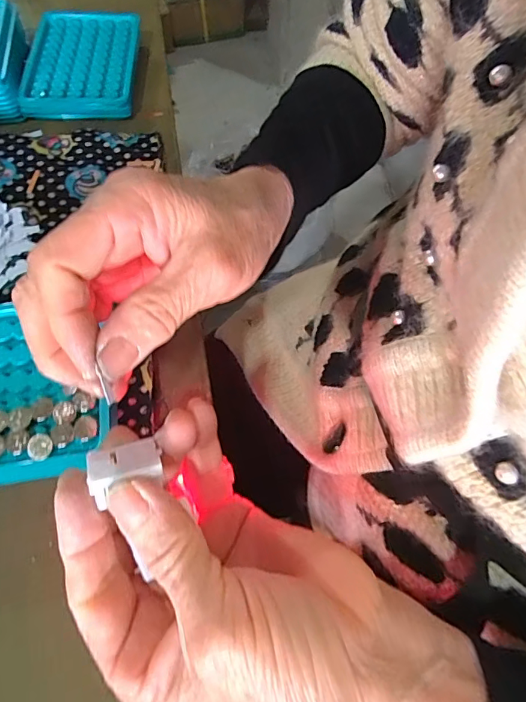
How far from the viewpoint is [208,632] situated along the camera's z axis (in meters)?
0.154

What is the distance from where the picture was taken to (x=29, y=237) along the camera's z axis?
0.309 m

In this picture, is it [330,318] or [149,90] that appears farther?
[149,90]

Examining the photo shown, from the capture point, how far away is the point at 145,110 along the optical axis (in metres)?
0.383

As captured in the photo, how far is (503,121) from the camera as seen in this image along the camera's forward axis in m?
0.176

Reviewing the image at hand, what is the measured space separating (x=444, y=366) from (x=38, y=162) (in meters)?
0.316

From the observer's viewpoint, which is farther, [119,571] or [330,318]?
[330,318]

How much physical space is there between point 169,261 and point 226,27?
1796 millimetres

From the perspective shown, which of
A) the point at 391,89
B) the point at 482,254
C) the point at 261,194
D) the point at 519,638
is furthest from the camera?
the point at 391,89

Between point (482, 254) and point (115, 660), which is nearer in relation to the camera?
point (482, 254)

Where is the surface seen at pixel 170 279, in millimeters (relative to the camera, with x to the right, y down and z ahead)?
(-36, -28, 173)

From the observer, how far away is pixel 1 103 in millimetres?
345

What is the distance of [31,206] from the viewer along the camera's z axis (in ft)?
1.047

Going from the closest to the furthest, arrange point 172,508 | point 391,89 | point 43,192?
point 172,508 < point 391,89 < point 43,192

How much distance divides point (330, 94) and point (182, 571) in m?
0.275

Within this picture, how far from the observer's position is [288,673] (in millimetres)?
155

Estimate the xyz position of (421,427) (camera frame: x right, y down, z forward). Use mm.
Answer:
(63, 28, 206)

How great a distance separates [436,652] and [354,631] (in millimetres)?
37

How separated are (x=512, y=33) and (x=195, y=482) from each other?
22.6 centimetres

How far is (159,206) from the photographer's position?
0.164 meters

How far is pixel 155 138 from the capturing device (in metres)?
0.362

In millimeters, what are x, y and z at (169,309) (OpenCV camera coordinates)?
(-36, -17, 172)

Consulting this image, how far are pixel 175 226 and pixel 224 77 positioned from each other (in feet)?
5.460
